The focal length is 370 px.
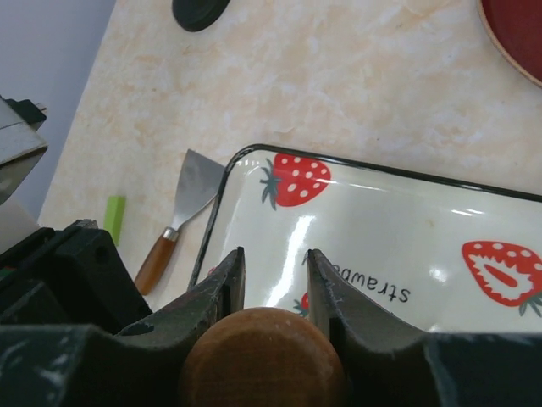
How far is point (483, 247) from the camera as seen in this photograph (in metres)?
0.28

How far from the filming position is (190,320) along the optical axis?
8.0 centimetres

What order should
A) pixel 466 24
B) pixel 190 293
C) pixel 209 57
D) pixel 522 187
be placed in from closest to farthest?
pixel 190 293
pixel 522 187
pixel 466 24
pixel 209 57

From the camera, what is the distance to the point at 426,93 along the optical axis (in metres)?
0.33

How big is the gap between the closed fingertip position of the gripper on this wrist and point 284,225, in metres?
0.24

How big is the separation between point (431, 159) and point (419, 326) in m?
0.14

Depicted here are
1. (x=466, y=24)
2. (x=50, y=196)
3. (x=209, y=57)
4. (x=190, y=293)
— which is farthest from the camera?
(x=50, y=196)

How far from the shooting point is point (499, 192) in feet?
0.93

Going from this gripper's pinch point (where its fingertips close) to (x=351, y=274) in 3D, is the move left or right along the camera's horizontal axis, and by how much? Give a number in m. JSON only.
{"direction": "right", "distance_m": 0.072}

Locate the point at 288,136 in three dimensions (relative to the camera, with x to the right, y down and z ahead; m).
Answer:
(0.020, -0.075, 0.410)

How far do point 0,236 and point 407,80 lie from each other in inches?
13.27

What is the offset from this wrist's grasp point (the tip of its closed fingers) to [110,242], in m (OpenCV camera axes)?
(-0.072, -0.004, 0.012)

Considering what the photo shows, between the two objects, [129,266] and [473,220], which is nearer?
[473,220]

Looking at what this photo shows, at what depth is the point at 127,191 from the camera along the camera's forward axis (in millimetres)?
549

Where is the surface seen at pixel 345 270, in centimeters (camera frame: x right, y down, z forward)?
(7.0, 6.3, 34.2)

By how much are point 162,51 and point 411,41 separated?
1.257ft

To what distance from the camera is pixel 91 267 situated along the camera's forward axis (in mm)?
150

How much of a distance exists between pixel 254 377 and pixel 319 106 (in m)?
0.36

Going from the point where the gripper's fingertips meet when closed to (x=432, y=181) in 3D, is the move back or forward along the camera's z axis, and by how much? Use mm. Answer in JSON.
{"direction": "forward", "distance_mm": 165}

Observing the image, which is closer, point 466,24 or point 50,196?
point 466,24

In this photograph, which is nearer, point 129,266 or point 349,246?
point 349,246

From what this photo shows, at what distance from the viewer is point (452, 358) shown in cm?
3.2

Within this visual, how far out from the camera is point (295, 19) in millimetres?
437

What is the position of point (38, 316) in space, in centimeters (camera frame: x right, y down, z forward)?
(-7.9, 3.8, 12.6)

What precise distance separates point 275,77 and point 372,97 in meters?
0.13

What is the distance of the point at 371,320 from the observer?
0.08 m

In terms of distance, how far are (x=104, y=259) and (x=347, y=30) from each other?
1.158 ft
